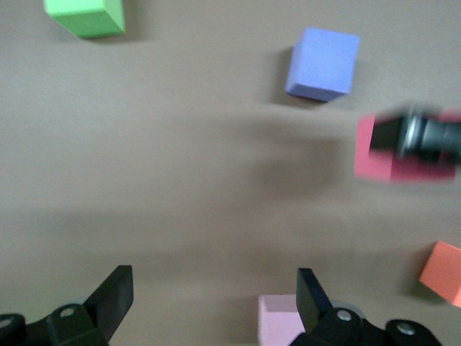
In the gripper's forward direction, the gap from the tips to the red block at [403, 162] measures 4 cm.
The distance between the lens and the pink block at [280, 321] is 33 cm.
The fingertips would draw even with the orange block at [443, 272] after a forward move of 19 cm.
